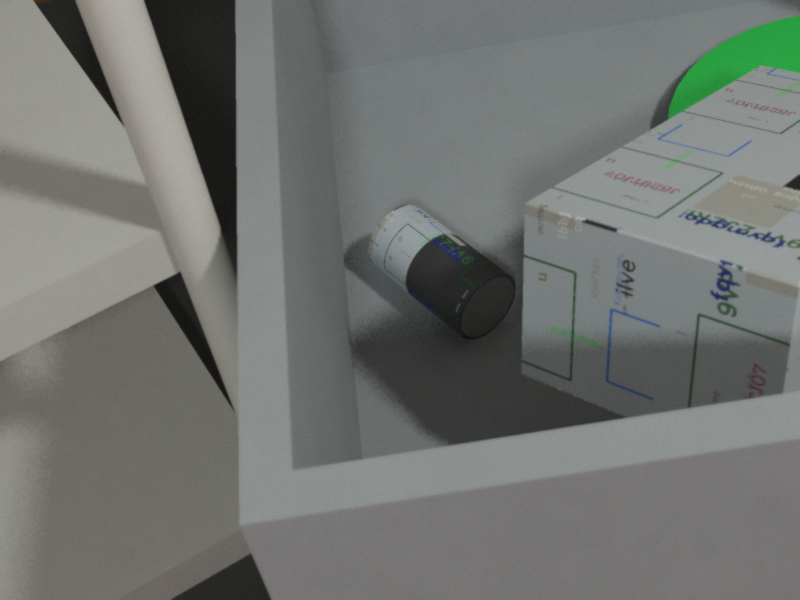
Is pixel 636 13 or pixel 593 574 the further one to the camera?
pixel 636 13

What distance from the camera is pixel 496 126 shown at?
0.602 m

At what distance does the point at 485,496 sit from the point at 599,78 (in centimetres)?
39.4

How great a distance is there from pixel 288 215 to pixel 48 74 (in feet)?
0.357

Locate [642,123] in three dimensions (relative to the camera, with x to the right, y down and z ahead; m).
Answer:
(0.121, -0.088, 0.590)

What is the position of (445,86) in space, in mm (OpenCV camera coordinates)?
(24, -113, 629)

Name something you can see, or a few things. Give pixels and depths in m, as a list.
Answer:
- box (674, 260): 0.352 m

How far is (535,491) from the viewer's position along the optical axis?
26.8 centimetres

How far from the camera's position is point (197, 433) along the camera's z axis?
0.479 metres

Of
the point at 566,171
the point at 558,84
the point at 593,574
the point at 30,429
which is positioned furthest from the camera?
the point at 558,84

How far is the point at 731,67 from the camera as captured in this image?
0.591 metres

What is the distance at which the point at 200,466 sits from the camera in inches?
18.43

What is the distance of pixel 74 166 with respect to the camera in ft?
1.190

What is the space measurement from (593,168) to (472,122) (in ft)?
0.694

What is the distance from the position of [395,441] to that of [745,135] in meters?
0.180

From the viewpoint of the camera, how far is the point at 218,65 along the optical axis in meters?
0.675

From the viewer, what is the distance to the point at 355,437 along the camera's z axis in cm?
46.0

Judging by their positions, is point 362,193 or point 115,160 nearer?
point 115,160
